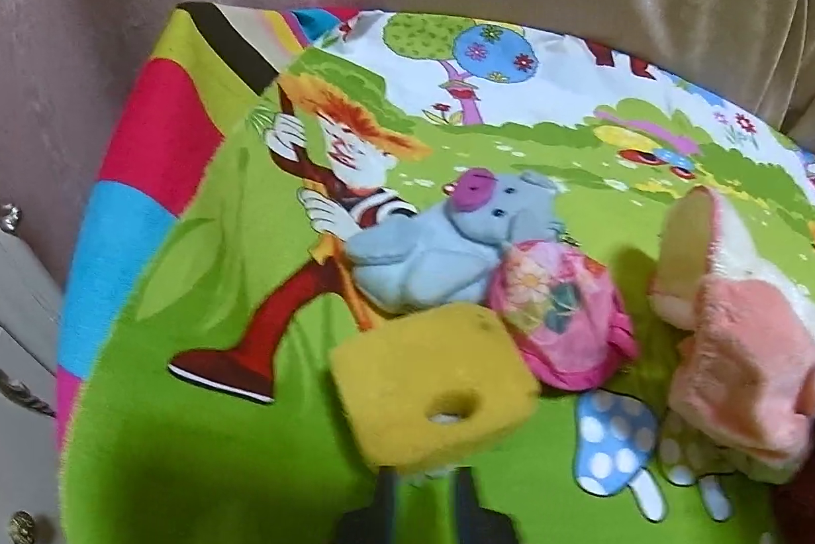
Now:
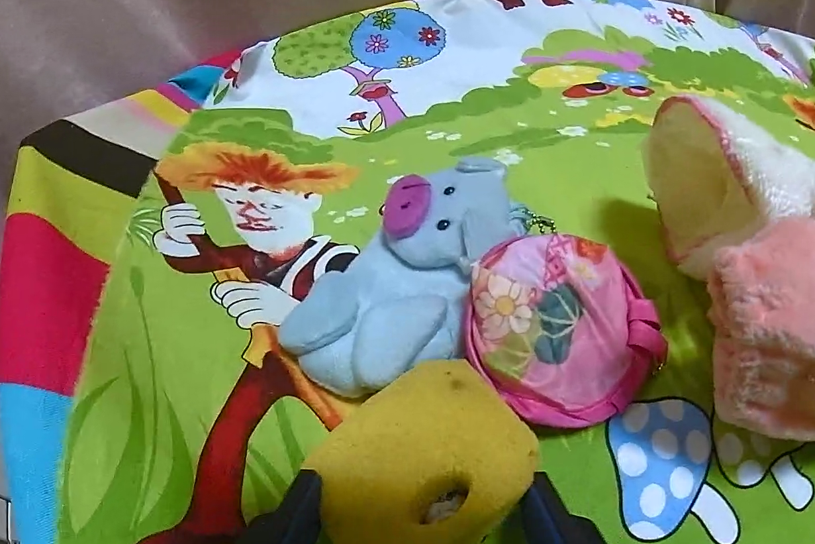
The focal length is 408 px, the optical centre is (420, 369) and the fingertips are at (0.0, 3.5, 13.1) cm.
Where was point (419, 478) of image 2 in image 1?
[442, 386]
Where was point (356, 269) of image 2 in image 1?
[419, 220]
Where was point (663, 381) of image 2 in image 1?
[629, 382]
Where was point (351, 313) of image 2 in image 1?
[409, 249]
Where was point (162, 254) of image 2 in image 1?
[268, 147]
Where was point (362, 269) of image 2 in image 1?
[424, 222]
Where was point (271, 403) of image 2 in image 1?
[321, 294]
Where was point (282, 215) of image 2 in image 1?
[363, 161]
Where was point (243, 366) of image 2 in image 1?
[307, 258]
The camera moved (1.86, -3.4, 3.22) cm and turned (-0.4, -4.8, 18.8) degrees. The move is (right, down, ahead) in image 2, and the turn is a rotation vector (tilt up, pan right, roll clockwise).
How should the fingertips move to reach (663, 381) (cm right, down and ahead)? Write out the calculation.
In image 1: (629, 382)
Lens distortion: too large to triangulate
Estimated depth: about 13.7 cm
Right of the camera: about 9.3 cm
Down from the camera: about 0.5 cm
Offset = (right, down, depth) - fingertips = (9.3, 0.5, 13.7) - (0.0, 3.5, 13.1) = (9.3, -3.0, 0.6) cm
Would closing now pinch that exact spot? no
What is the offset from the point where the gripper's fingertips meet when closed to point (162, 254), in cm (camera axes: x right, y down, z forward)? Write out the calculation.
In image 1: (268, 147)
Lens distortion: too large to triangulate
Estimated depth: about 14.5 cm
Right of the camera: about -11.1 cm
Down from the camera: about -5.0 cm
Offset = (right, down, depth) - fingertips = (-11.1, -5.0, 14.5) - (0.0, 3.5, 13.1) = (-11.1, -8.5, 1.4) cm
Would closing now pinch that exact spot? no
